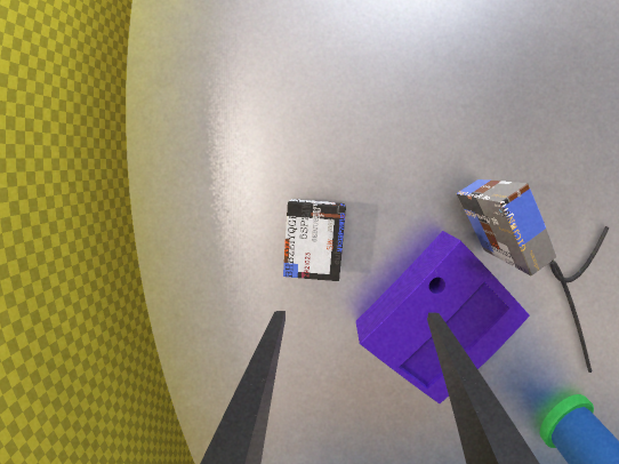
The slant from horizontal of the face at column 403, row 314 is 0 deg.
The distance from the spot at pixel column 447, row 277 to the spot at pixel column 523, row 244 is 75 mm.
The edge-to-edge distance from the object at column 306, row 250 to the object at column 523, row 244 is 110 mm.
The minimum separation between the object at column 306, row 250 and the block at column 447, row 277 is 50 mm.
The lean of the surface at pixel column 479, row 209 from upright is 0 deg.
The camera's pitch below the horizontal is 80 deg.
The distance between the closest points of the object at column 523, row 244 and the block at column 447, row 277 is 16 mm.
